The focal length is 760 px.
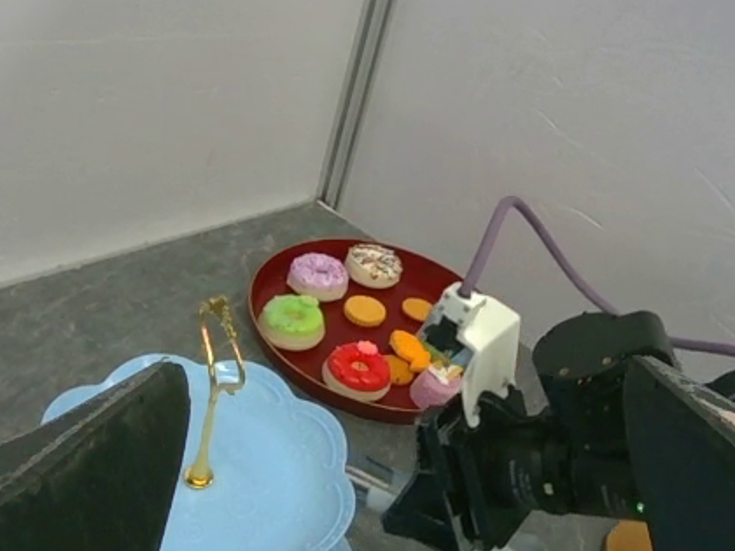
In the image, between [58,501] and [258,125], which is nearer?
[58,501]

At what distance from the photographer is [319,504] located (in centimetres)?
38.2

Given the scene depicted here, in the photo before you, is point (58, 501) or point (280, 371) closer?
point (58, 501)

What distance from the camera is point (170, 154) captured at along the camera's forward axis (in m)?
0.865

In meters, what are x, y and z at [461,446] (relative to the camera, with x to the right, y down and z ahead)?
(0.056, 0.103, 0.449)

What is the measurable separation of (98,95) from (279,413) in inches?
18.69

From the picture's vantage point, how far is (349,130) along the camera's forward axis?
1048 mm

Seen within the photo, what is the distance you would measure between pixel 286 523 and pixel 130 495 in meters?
0.268

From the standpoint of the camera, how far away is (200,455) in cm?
37.1

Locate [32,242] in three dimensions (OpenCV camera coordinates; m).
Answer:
(-0.342, -0.034, 0.793)

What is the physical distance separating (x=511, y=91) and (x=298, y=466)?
607 mm

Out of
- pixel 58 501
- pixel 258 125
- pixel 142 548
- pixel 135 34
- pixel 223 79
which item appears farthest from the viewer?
pixel 258 125

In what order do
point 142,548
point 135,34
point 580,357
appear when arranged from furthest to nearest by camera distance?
point 135,34, point 580,357, point 142,548

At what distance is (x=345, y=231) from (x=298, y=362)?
0.300 meters

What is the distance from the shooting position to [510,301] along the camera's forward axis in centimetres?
95.3

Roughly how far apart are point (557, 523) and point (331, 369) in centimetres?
25.8

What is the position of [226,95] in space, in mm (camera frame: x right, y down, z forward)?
(-160, -206, 880)

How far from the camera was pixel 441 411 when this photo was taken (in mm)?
460

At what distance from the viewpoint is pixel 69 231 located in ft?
2.680

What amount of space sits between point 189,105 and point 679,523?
0.806m

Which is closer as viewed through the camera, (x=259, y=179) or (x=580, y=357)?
(x=580, y=357)

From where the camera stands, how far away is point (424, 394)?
758 mm

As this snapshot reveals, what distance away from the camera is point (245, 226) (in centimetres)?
97.3
